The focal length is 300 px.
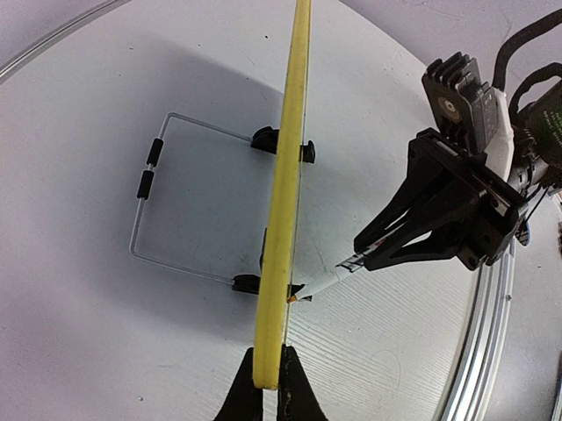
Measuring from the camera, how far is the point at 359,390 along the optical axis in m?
0.264

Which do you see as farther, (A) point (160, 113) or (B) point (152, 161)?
(A) point (160, 113)

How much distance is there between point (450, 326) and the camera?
0.333 metres

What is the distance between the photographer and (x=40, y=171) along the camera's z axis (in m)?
0.234

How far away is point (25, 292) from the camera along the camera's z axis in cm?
19.2

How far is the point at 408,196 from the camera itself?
189 mm

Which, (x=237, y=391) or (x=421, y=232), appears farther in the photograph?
(x=421, y=232)

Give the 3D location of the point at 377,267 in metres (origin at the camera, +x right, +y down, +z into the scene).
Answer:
(0.067, 0.040, 0.184)

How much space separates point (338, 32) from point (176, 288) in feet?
1.707

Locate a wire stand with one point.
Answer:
(145,185)

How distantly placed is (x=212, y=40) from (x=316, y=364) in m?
0.425

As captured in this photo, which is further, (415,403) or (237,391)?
(415,403)

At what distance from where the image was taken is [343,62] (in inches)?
18.04

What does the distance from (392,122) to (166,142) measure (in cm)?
34.3

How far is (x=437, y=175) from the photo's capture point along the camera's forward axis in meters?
0.181

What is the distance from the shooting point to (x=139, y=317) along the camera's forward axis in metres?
0.225

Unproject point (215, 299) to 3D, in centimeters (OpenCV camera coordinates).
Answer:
(-5.1, 8.4, 25.4)

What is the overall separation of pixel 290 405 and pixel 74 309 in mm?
230
